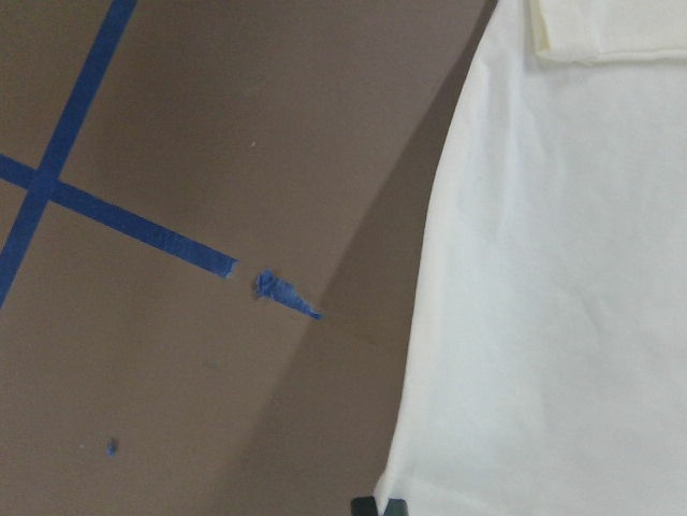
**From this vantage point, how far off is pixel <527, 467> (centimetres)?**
23.5 centimetres

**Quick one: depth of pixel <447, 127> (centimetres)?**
22.8 centimetres

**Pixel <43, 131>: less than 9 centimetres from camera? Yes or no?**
No

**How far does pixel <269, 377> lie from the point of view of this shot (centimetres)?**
23.1 centimetres

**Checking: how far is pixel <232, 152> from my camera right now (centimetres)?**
22.7 centimetres

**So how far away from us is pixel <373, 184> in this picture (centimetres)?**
22.9 centimetres

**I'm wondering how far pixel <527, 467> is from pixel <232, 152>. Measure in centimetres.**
20.1 centimetres

